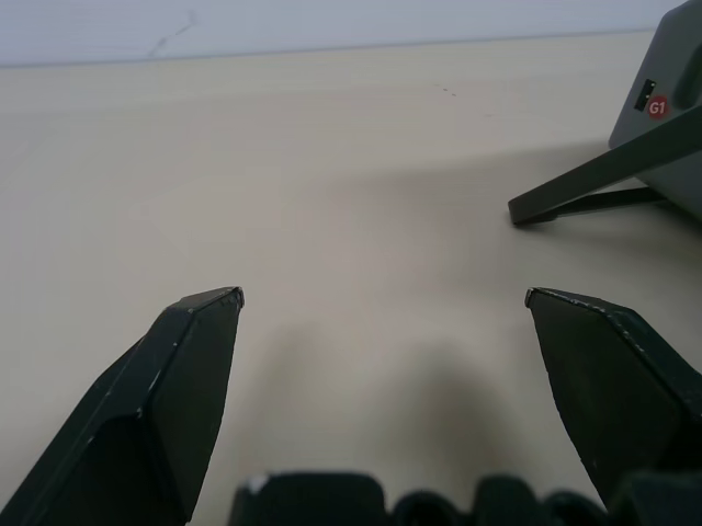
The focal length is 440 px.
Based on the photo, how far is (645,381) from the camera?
6.4cm

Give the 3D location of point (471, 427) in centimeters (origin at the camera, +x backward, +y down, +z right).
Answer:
(-10.8, 4.1, 3.0)

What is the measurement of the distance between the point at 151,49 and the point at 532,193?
0.363m

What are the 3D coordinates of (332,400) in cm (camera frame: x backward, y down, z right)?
(-11.5, 3.6, -0.5)

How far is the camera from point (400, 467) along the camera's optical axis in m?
0.102

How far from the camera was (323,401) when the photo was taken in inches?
4.52

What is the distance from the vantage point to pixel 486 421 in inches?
4.25

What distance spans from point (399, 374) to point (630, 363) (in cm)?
6.4

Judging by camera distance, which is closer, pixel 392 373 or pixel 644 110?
pixel 392 373

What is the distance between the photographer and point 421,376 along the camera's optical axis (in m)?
0.121

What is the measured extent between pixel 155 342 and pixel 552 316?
7.8cm

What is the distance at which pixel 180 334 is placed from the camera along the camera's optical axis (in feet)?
0.227

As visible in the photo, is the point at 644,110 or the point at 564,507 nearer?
the point at 564,507

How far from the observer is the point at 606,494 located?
7.2 cm

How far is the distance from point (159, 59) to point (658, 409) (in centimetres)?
44.0

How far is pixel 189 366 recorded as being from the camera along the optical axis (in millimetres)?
69

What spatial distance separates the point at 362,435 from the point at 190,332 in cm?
5.7

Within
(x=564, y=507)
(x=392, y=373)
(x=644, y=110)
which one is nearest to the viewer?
(x=564, y=507)

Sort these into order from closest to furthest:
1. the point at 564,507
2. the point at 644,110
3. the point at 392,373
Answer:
the point at 564,507 < the point at 392,373 < the point at 644,110

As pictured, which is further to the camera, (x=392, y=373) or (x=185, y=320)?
(x=392, y=373)

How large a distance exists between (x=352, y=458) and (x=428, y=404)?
0.024 m

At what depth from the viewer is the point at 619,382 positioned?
69 mm

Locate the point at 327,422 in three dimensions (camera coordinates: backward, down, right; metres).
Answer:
(-0.111, 0.041, -0.006)
